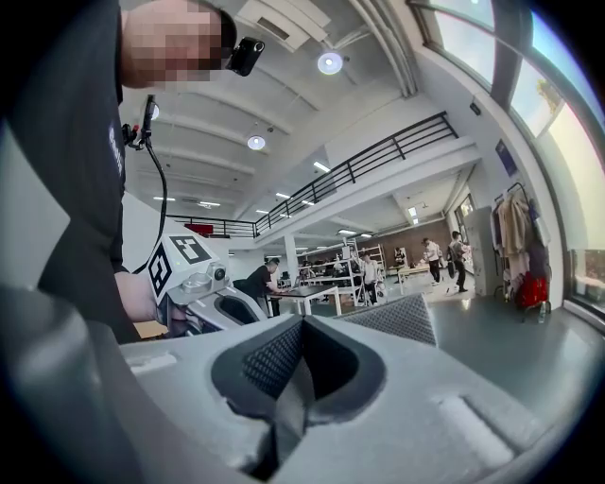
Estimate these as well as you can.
Which is closer to the camera if you compare the spot at (x=275, y=121) and the spot at (x=181, y=169)?
A. the spot at (x=275, y=121)
B. the spot at (x=181, y=169)
-> A. the spot at (x=275, y=121)
Camera-to-spot at (x=427, y=287) range?
A. 3.52 metres
B. 1.94 metres
C. 6.40 metres
-> A. 3.52 metres
Depth to the spot at (x=373, y=193), please.
A. 19.38 metres
B. 5.23 metres
C. 10.07 metres
D. 2.71 metres
-> D. 2.71 metres
the depth at the spot at (x=420, y=223)?
A. 5.22 metres
B. 2.56 metres
C. 1.26 metres
D. 0.62 metres
-> A. 5.22 metres
Based on this photo, what's the distance between the spot at (x=427, y=287) and the spot at (x=181, y=169)?
A. 4.80 metres
B. 1.06 metres
C. 2.25 metres
D. 10.22 metres
-> D. 10.22 metres
